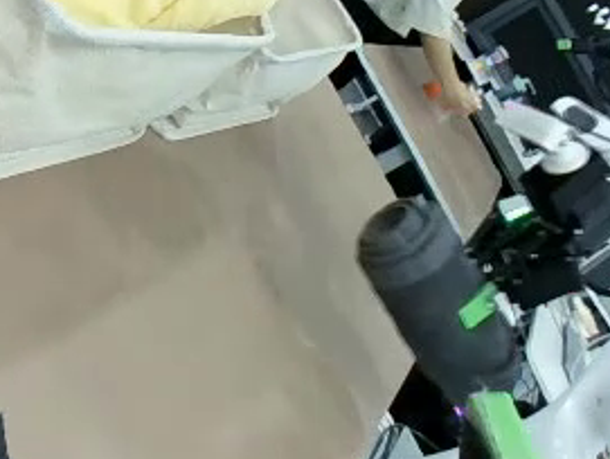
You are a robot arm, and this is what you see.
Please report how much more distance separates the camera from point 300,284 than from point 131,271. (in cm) ~22.5 centimetres
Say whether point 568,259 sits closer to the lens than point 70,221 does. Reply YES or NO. NO
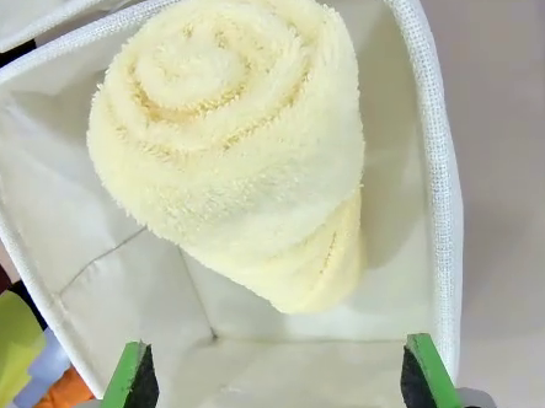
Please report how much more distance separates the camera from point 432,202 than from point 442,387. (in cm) ~3.9 centimetres
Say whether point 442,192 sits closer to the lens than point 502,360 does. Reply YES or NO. YES
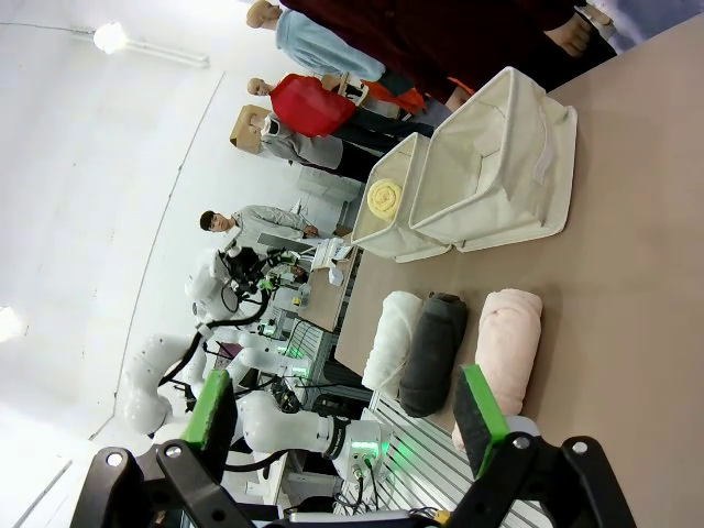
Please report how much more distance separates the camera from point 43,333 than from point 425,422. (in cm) ~278.2 centimetres
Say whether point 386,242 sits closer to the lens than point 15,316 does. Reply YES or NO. YES
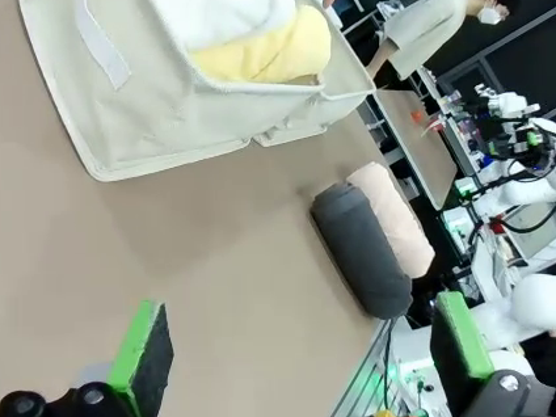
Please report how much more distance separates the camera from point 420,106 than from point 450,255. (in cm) ~66.5 centimetres
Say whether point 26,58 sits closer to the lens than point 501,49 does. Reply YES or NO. YES
